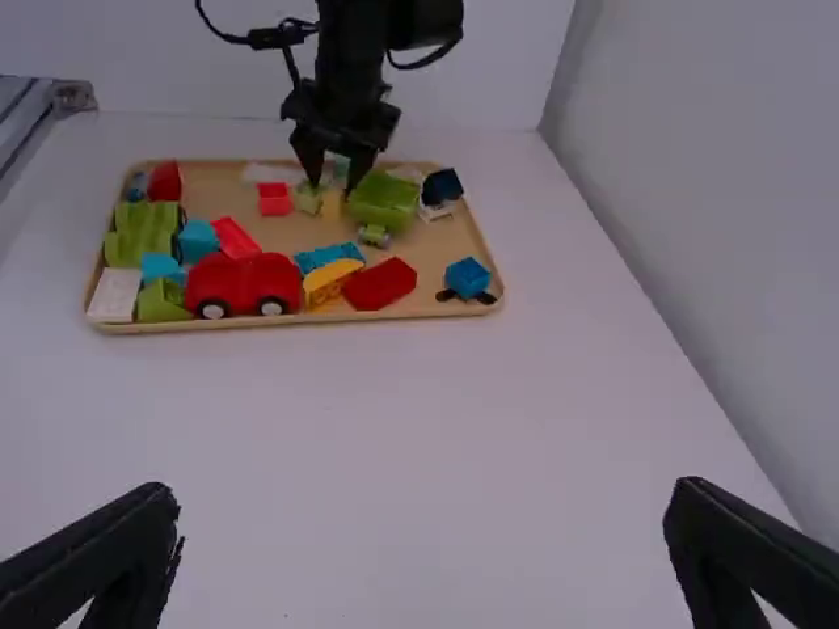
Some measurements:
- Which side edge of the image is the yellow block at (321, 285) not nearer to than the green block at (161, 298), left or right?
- Left.
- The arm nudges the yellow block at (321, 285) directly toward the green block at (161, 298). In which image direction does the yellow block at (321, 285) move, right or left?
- Left.
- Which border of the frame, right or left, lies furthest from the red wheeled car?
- Right.
